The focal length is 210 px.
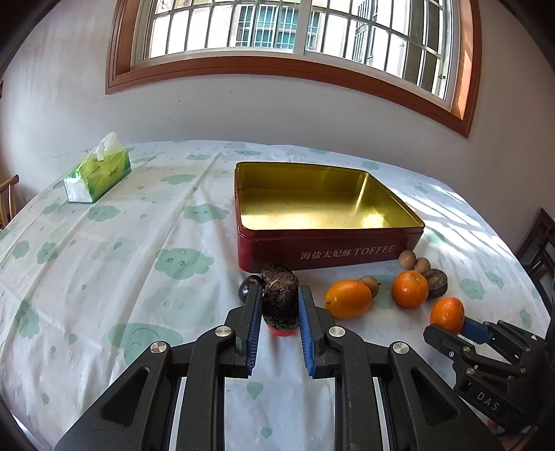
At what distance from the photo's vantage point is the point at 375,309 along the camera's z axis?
0.185m

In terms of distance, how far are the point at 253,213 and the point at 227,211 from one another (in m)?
0.036

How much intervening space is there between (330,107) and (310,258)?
2.003 ft

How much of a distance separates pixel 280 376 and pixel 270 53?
86.5 centimetres

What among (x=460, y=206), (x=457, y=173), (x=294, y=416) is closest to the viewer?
(x=294, y=416)

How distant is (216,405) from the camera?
1.60 inches

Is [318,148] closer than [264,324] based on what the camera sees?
No

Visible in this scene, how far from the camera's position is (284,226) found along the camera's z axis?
0.277 metres

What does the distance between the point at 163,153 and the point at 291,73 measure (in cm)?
45.8

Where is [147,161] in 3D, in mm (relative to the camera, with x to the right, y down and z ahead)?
(-313, -175, 418)

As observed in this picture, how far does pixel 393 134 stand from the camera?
63.8 cm

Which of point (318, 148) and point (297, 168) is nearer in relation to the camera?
point (297, 168)

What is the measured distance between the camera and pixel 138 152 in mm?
470

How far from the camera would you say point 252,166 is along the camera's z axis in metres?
0.314

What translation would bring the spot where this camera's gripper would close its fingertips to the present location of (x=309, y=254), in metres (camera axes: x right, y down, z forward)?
(0.030, -0.016, 0.075)

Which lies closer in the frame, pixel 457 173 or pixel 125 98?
pixel 125 98

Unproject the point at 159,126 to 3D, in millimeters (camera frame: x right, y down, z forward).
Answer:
(-446, -404, 629)

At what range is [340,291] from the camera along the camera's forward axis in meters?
0.164

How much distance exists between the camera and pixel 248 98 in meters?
0.589

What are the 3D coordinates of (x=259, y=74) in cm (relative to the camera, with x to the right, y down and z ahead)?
(-6.1, -51.1, 53.4)

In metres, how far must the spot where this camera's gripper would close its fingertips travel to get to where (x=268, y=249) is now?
0.066

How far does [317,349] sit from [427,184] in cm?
69.7

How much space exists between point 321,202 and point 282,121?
17.55 inches

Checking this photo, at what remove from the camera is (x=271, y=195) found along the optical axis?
0.336 metres

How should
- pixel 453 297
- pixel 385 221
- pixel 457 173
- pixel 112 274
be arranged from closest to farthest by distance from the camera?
pixel 453 297 → pixel 112 274 → pixel 385 221 → pixel 457 173

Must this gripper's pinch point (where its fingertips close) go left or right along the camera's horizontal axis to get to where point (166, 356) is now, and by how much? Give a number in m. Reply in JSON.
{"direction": "left", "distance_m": 0.039}

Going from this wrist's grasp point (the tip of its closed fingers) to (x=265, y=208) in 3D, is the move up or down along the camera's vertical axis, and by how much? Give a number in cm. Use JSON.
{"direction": "up", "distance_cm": 7.3}
